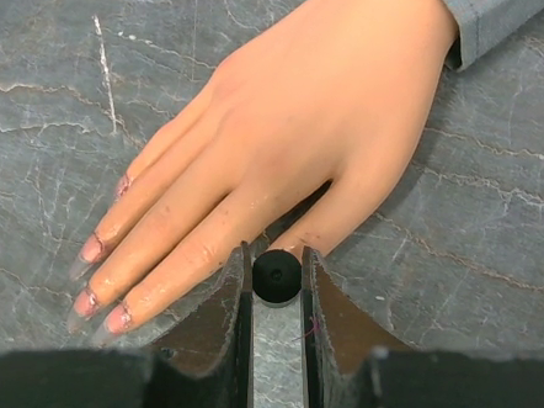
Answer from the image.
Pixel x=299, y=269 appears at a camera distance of 5.1 inches.
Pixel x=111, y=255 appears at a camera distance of 7.5 inches.
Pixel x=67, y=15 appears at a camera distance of 9.8 inches.
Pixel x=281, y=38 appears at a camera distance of 7.2 inches.
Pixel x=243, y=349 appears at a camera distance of 3.3 inches.
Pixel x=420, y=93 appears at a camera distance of 6.6 inches.
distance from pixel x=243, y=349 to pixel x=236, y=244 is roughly 3.7 inches
